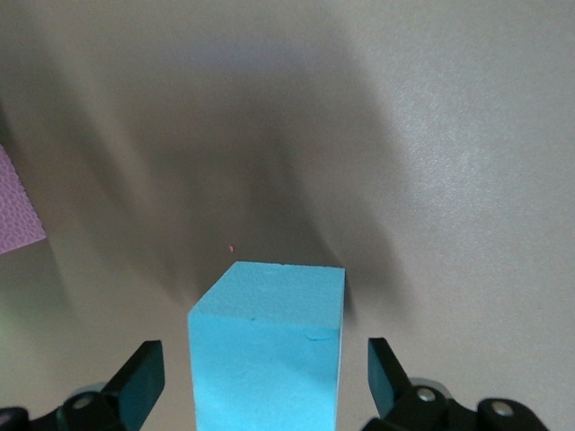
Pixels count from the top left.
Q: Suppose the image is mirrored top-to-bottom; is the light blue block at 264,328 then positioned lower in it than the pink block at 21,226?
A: no
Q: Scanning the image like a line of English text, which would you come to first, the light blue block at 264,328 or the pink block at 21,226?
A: the pink block
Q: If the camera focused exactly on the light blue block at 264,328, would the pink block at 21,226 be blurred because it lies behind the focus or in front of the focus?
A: behind the focus
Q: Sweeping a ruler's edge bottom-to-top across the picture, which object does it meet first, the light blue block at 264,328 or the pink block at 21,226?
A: the light blue block
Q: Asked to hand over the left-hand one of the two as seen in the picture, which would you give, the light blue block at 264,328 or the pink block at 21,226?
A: the pink block
